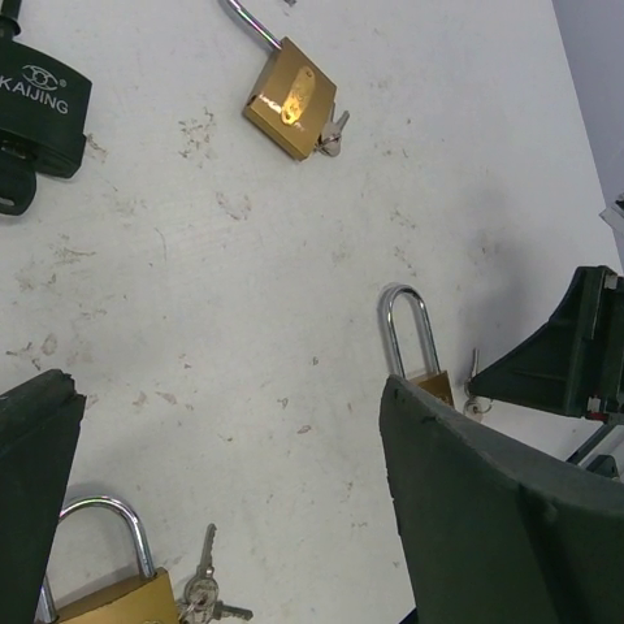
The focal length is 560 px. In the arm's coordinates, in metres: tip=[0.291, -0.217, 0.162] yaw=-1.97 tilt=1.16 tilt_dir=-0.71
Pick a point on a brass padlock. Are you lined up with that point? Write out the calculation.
Brass padlock: pixel (290, 103)
Going straight down, the gripper lands at: (55, 397)
Error right in the image: about 0.128 m
Error up in the image: about 0.188 m
Image right, in the arm's axes = (cos(yaw), sin(yaw)) = (cos(-1.97), sin(-1.97)) = (-0.389, -0.921)
Image up, in the arm's axes = (-sin(yaw), cos(yaw)) = (0.921, -0.389)
Move = error right * image right + error up * image up = 0.128 * (-0.389, -0.921) + 0.188 * (0.921, -0.389) = (0.123, -0.191) m
Goal = tip + move = (0.291, -0.217) + (0.123, -0.191) = (0.414, -0.408) m
Distance to move = sqrt(0.123^2 + (-0.191)^2) = 0.227 m
Lined up (within 0.02 m)? 0.227 >= 0.02, so no
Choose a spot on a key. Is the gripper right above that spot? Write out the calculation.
Key: pixel (329, 146)
Going straight down, the gripper lands at: (55, 397)
Error right in the image: about 0.172 m
Error up in the image: about 0.177 m
Image right, in the arm's axes = (cos(yaw), sin(yaw)) = (cos(-1.97), sin(-1.97)) = (-0.389, -0.921)
Image up, in the arm's axes = (-sin(yaw), cos(yaw)) = (0.921, -0.389)
Move = error right * image right + error up * image up = 0.172 * (-0.389, -0.921) + 0.177 * (0.921, -0.389) = (0.096, -0.227) m
Goal = tip + move = (0.291, -0.217) + (0.096, -0.227) = (0.387, -0.444) m
Distance to move = sqrt(0.096^2 + (-0.227)^2) = 0.246 m
Lined up (within 0.02 m)? 0.246 >= 0.02, so no
